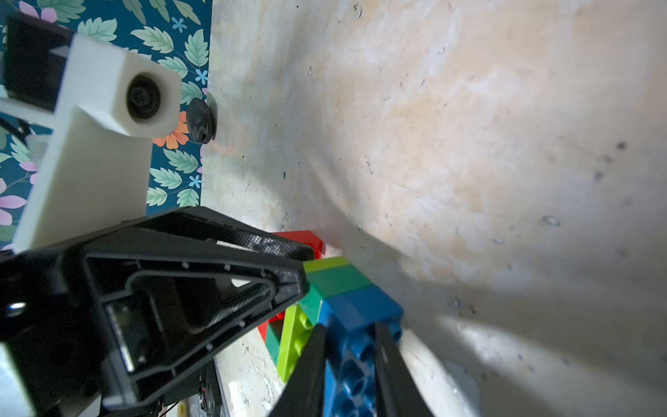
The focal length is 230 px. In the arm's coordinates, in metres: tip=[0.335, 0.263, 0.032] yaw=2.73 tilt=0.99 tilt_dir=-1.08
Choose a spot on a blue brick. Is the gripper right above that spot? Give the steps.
Blue brick: pixel (360, 307)
Going straight down, the gripper lands at: (345, 336)
Error right in the picture: about 0.003 m
Error up in the picture: about 0.010 m
Picture right, in the arm's axes = (cos(yaw), sin(yaw)) = (cos(2.73), sin(2.73)) = (-0.916, 0.400)
Picture up, in the arm's axes = (-sin(yaw), cos(yaw)) = (-0.400, -0.916)
Move = error right * picture right + error up * picture up = 0.003 * (-0.916, 0.400) + 0.010 * (-0.400, -0.916) = (-0.007, -0.008) m
New position = tip + move = (0.335, 0.263) + (-0.007, -0.008) = (0.328, 0.255) m
Distance to move = sqrt((-0.007)^2 + (-0.008)^2) = 0.011 m
Lined up (within 0.02 m)? 0.011 < 0.02, so yes
